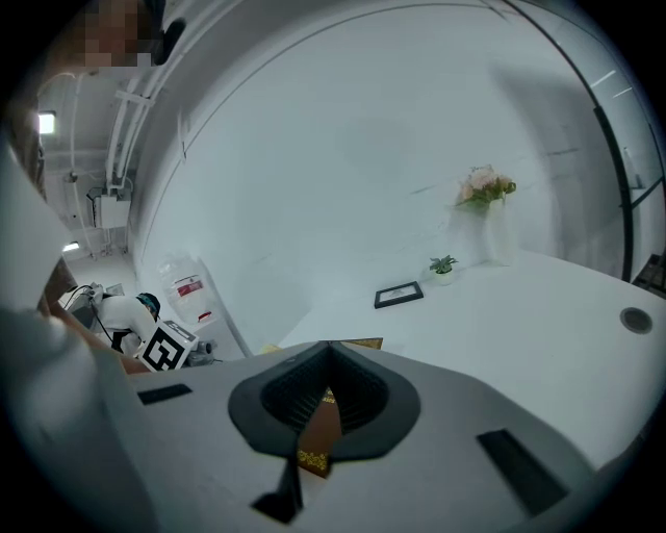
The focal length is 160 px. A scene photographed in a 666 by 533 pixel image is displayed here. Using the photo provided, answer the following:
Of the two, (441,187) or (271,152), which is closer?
(441,187)

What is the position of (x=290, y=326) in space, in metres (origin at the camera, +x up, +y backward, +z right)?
(-0.336, -0.780, -0.222)

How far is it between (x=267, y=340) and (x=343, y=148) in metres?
1.08

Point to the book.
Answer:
[317, 430]

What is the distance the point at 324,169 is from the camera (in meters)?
0.56

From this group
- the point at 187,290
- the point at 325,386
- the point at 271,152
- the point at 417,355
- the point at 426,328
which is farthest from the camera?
the point at 187,290

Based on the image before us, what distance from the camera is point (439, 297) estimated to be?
390 mm

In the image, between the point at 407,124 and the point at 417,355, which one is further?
the point at 407,124

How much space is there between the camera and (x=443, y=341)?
9.54 inches

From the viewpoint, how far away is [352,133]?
1.610 ft

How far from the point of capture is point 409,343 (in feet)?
0.93

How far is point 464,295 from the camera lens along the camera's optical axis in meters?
0.34

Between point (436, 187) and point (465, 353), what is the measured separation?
49.7 cm

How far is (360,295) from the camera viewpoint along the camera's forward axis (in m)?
0.62

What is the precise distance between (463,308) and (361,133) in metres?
0.64

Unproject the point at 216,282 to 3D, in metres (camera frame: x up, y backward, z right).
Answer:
(-0.138, -0.933, -0.796)

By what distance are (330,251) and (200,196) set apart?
1006 mm

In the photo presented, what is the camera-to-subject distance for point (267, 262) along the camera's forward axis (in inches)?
28.93
